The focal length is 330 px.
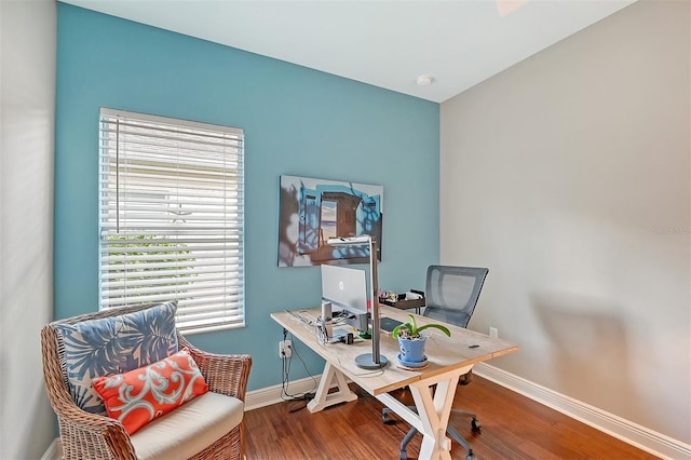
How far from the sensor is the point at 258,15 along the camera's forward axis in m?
2.16

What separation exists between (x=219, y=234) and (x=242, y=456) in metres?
1.39

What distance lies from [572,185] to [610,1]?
3.77ft

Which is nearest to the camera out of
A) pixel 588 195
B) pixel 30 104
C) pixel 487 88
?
pixel 30 104

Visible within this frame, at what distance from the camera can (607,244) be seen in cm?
221

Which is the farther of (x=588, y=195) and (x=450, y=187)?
(x=450, y=187)

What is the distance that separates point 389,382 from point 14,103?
2.03m

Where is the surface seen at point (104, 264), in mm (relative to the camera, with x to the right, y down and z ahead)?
(-1499, 211, 2068)

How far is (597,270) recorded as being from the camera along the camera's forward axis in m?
2.27

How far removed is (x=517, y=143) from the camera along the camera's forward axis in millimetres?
2805

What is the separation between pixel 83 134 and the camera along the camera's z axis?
204cm

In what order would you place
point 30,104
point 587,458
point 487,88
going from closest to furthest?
point 30,104, point 587,458, point 487,88

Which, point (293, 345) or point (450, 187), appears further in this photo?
point (450, 187)

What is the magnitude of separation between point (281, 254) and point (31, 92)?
1680mm

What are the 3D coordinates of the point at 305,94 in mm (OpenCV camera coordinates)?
(-339, -1134, 2787)

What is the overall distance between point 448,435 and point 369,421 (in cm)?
52

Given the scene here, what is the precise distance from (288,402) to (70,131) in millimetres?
2340

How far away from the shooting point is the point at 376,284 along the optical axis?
1.51 m

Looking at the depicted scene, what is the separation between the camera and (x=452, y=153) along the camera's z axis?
343 centimetres

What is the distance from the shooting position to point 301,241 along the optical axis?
107 inches

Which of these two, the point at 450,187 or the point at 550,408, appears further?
the point at 450,187

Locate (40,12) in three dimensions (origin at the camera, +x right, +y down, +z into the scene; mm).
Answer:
(-1592, -1135, 1737)

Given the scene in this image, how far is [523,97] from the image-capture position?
275 centimetres
